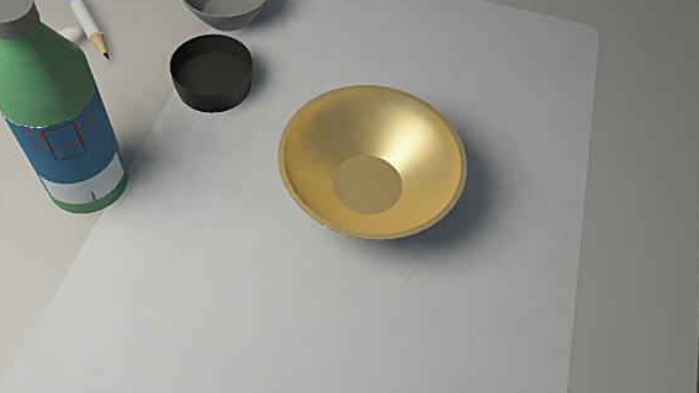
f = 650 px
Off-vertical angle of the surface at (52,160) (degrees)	0
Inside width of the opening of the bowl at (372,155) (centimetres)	14
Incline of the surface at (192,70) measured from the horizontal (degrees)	0
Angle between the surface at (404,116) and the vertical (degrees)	41
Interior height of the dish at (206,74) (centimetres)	2
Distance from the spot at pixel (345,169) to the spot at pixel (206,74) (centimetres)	16
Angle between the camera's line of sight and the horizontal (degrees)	58
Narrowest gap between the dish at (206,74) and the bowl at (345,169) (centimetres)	7
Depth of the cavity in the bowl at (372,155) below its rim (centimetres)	4
